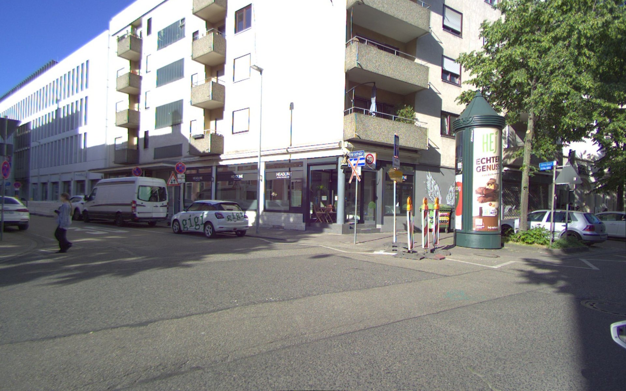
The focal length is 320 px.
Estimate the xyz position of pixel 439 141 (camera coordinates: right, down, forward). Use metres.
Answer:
(6.92, -2.99, 17.89)

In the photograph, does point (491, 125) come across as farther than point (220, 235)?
No

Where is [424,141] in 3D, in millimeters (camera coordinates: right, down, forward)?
(5418, -2701, 16029)

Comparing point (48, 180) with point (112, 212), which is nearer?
point (112, 212)

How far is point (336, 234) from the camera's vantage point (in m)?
14.0

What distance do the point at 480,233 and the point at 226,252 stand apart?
328 inches

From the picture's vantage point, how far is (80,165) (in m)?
31.9

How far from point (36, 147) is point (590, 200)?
6107cm

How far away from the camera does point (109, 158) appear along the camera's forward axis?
93.9ft

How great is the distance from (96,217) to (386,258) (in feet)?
58.6

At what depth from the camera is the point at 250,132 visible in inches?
706

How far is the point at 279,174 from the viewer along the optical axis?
16.7 meters

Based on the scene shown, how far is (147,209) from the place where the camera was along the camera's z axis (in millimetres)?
17016

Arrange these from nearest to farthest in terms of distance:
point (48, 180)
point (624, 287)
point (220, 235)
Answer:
point (624, 287) → point (220, 235) → point (48, 180)

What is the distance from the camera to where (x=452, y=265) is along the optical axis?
7.90 metres

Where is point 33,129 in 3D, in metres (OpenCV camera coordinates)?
(-36.26, -8.46, 41.31)

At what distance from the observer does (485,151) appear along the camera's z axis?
11.0 m

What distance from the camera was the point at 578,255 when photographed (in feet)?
33.6

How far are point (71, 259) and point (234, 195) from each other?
14481mm

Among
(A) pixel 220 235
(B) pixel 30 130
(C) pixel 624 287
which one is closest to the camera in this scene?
(C) pixel 624 287

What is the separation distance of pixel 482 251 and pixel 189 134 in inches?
738

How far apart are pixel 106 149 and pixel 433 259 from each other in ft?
100

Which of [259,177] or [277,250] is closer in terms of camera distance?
[277,250]
